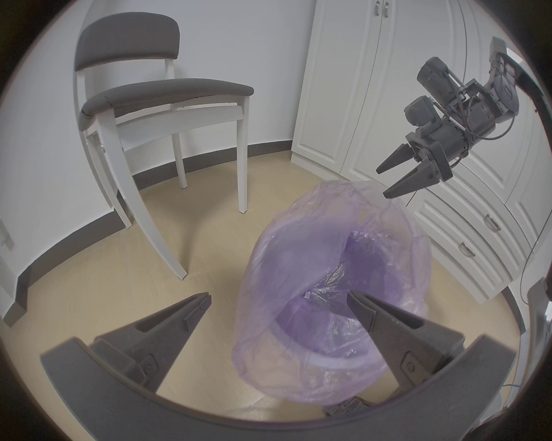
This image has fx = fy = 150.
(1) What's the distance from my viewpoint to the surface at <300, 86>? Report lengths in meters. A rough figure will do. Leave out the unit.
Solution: 0.89
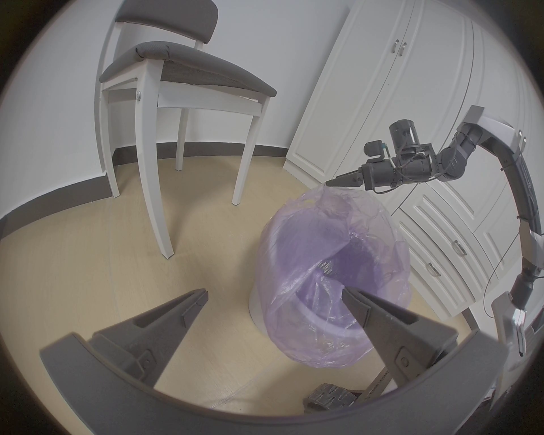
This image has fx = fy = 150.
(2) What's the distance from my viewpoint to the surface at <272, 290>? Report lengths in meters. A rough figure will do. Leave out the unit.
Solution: 0.15
